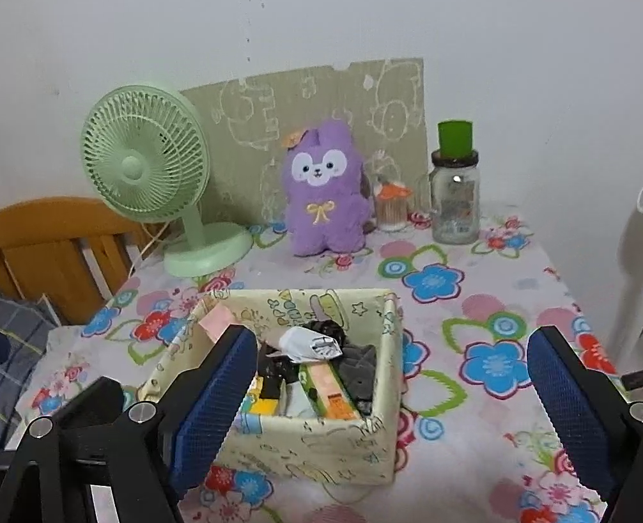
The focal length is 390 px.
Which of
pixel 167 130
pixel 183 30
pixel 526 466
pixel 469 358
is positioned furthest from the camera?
pixel 183 30

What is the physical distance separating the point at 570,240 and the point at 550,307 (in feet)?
1.24

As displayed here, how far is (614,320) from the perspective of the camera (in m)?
0.78

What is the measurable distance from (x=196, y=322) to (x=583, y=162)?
2.316 feet

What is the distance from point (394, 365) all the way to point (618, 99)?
2.174ft

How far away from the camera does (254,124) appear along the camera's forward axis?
68.1 centimetres

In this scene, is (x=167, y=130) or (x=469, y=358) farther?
(x=167, y=130)

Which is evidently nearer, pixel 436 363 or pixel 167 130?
pixel 436 363

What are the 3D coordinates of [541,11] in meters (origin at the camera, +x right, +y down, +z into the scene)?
(0.358, -0.423, 0.489)

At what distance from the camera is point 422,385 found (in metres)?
0.37

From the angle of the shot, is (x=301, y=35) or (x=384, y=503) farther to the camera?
(x=301, y=35)

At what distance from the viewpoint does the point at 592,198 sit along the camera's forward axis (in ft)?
2.11

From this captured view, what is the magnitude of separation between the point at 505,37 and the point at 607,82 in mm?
222

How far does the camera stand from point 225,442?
0.908 feet

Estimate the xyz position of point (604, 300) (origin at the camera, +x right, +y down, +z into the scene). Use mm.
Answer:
(664, 109, 758)

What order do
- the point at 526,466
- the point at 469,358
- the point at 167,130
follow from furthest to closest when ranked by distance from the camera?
the point at 167,130 → the point at 469,358 → the point at 526,466

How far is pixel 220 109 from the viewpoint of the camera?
2.208 feet

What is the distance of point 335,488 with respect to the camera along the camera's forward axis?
29.0 cm

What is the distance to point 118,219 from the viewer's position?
0.79 m

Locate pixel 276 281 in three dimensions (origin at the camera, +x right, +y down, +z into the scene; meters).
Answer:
(-0.068, 0.030, 0.588)

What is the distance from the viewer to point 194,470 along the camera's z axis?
0.08 metres

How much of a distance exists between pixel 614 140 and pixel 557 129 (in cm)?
13.6

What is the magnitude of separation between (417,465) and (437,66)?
1.920 feet
